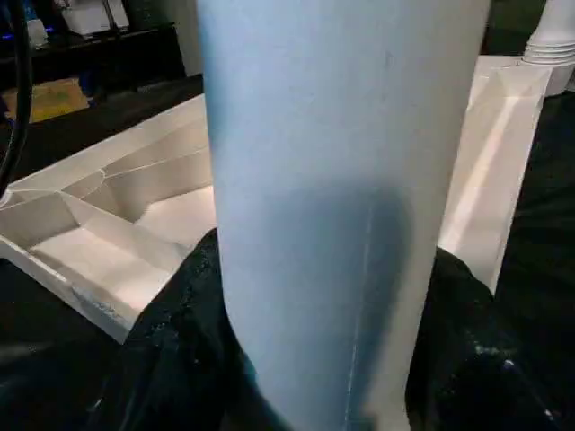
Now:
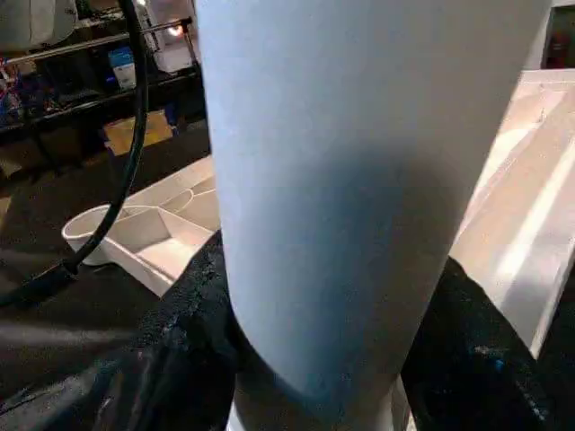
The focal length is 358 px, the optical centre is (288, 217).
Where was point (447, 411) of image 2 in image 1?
on the gripper
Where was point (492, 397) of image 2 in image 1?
on the gripper
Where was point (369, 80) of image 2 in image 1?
out of view
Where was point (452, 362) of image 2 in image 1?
on the gripper
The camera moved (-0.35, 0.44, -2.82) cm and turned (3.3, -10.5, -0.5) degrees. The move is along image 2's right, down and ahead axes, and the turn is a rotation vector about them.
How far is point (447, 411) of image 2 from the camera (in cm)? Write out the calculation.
Same point in image 1: it moves with the camera, so can't triangulate
Estimated depth ~ 6.2 cm
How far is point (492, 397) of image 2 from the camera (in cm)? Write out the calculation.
Same point in image 1: it moves with the camera, so can't triangulate
Estimated depth ~ 5.6 cm
